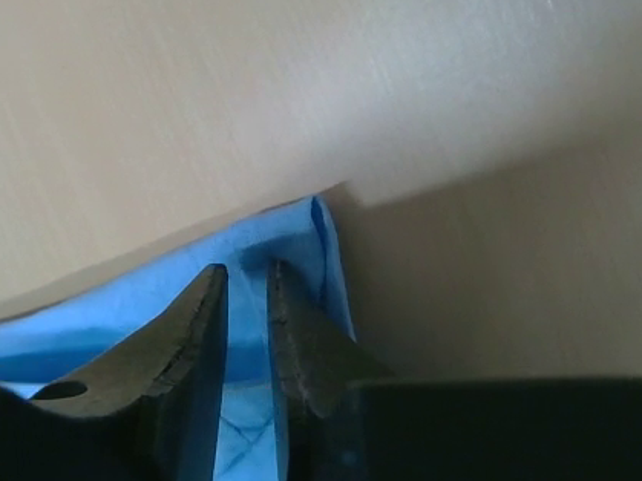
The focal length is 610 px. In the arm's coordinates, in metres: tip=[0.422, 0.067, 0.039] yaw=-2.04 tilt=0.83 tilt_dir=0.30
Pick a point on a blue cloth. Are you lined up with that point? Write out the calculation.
Blue cloth: pixel (25, 353)
Where the gripper would land, going straight down: (246, 278)
Gap right in the picture ~ -0.098 m
Gap up in the picture ~ -0.054 m
Picture right, in the arm's axes = (cos(yaw), sin(yaw)) = (cos(-2.04), sin(-2.04)) = (-0.452, -0.892)
Picture up, in the arm's axes = (-sin(yaw), cos(yaw)) = (0.892, -0.452)
Move = gap right * picture right + gap up * picture up = -0.098 * (-0.452, -0.892) + (-0.054) * (0.892, -0.452) = (-0.004, 0.112) m
Target = tip + move = (0.422, 0.067) + (-0.004, 0.112) = (0.418, 0.179) m
Distance to move = sqrt((-0.004)**2 + 0.112**2) = 0.112 m
Lined up (within 0.02 m)? 0.112 >= 0.02, so no
